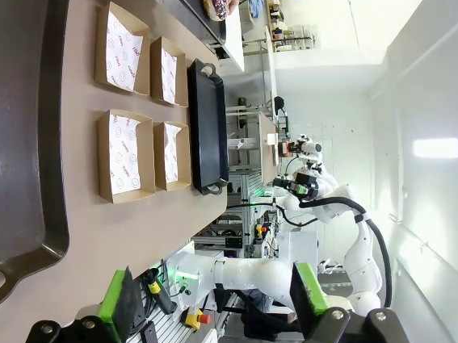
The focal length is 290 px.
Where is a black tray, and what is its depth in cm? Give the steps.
Pixel: (206, 98)
Opposite edges: (205, 64), (211, 193)
Size in the image = sqrt((211 - 205)**2 + (193 - 64)**2) = 129 px
True size ~ 41.6 cm
Depth = focal length * true size / size in the image = 290 * 41.6 / 129 = 93.5 cm
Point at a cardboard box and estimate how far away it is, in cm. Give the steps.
Pixel: (145, 127)
Opposite edges: (124, 111), (127, 201)
Size in the image = sqrt((127 - 124)**2 + (201 - 111)**2) = 90 px
True size ~ 15.7 cm
Depth = focal length * true size / size in the image = 290 * 15.7 / 90 = 50.6 cm
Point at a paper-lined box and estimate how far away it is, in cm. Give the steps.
Pixel: (125, 132)
Opposite edges: (125, 111), (127, 201)
Size in the image = sqrt((127 - 125)**2 + (201 - 111)**2) = 90 px
True size ~ 15.7 cm
Depth = focal length * true size / size in the image = 290 * 15.7 / 90 = 50.6 cm
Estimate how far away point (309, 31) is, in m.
4.256
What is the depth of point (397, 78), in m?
3.317
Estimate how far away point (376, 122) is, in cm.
423.2
